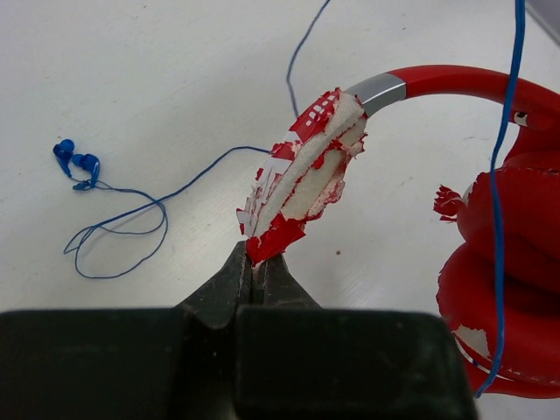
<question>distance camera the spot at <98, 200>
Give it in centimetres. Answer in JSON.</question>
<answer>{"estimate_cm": 31.5}</answer>
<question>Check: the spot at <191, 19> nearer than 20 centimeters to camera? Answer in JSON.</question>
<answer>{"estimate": false}</answer>
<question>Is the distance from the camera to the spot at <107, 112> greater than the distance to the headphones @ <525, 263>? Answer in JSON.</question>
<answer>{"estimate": true}</answer>
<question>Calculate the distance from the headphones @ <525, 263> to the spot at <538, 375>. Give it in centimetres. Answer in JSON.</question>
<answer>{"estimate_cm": 4.9}</answer>
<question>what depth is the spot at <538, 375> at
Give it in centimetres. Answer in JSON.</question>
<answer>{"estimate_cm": 14.7}</answer>
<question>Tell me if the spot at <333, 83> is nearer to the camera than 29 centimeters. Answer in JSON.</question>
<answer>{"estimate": false}</answer>
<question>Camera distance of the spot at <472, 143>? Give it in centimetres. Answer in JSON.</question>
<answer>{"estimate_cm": 41.6}</answer>
